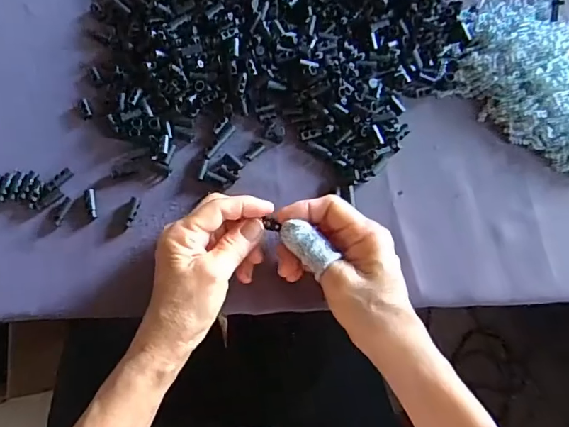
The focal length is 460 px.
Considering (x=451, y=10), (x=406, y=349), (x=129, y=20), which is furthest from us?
(x=451, y=10)

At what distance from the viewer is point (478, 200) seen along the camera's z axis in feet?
1.373

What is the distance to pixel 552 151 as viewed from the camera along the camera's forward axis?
1.395 feet

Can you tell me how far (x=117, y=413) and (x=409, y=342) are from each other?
0.187 metres

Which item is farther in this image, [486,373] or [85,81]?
[486,373]

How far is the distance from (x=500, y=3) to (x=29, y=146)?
0.456 m

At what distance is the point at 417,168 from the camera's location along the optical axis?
0.413m

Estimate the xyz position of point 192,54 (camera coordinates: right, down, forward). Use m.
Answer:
(-0.081, -0.139, 0.377)

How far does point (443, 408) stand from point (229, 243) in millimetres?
165

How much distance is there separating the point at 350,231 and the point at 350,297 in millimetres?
44

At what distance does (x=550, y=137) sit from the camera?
421mm

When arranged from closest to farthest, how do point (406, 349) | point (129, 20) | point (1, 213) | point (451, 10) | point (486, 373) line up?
point (406, 349), point (1, 213), point (129, 20), point (451, 10), point (486, 373)

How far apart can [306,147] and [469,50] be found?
0.174 meters

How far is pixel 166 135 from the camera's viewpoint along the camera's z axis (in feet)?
1.232

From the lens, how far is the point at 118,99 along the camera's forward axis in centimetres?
37.2

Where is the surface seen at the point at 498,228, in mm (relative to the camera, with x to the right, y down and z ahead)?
(170, 8, 414)

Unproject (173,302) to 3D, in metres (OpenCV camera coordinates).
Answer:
(-0.074, 0.057, 0.297)

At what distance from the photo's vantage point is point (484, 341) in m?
0.952

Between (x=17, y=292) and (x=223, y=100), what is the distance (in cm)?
23.2

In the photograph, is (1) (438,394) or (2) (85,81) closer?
(1) (438,394)

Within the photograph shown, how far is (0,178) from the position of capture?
35.2 centimetres

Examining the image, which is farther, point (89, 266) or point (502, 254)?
point (502, 254)

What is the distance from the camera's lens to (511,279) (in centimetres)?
40.6
